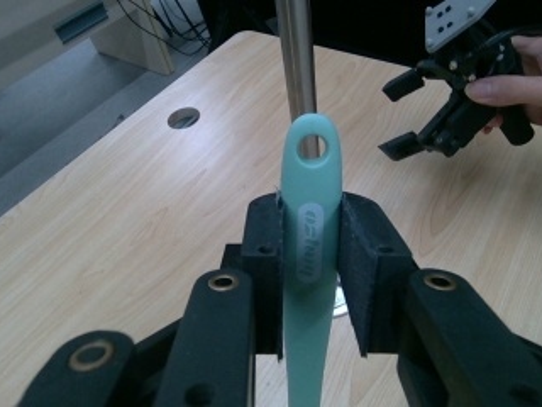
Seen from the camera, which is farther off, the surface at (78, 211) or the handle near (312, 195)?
The surface at (78, 211)
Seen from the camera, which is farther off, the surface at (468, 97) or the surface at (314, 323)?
The surface at (468, 97)
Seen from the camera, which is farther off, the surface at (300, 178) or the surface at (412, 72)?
The surface at (412, 72)
